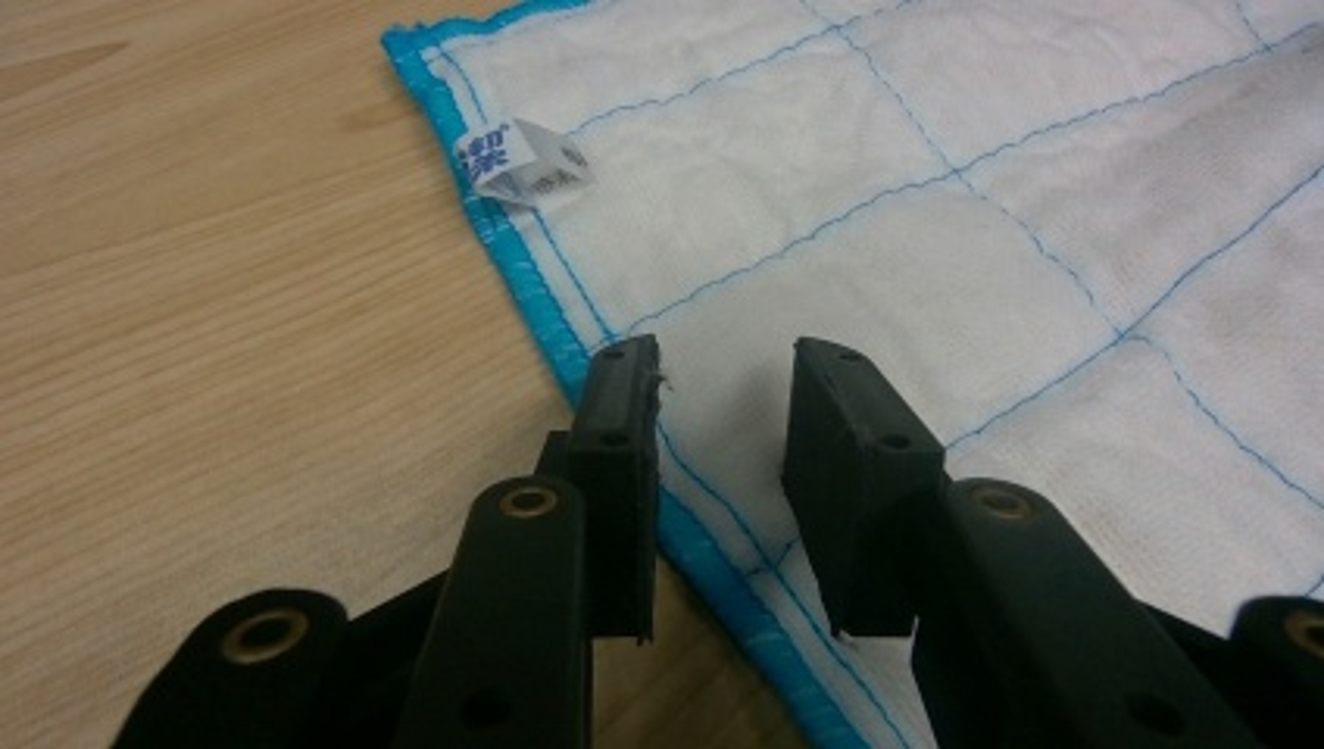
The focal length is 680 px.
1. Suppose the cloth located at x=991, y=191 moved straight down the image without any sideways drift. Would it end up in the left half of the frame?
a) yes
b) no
b
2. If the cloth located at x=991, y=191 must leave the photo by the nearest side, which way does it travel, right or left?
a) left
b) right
b
